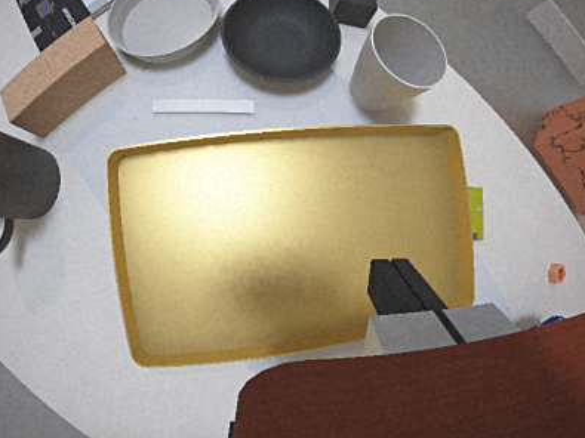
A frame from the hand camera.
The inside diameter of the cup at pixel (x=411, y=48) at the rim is 62 millimeters.
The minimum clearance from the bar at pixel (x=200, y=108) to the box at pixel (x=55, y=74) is 45 millimeters.
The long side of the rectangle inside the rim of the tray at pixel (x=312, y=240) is 306 millimeters.
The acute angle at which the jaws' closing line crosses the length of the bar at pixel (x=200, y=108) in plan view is 1 deg.
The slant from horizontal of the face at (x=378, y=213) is 0 deg.
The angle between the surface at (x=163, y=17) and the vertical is 90 deg.
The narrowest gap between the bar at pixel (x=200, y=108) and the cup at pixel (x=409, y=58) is 87 millimeters.
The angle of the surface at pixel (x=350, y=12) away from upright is 0 deg.
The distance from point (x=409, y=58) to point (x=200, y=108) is 185 millimeters.
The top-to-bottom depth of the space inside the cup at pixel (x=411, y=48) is 80 millimeters.
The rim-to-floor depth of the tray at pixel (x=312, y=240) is 24 millimeters.
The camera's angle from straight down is 9 deg.
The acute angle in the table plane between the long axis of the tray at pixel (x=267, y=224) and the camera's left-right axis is 7 deg.
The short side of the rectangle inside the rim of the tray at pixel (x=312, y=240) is 173 millimeters.
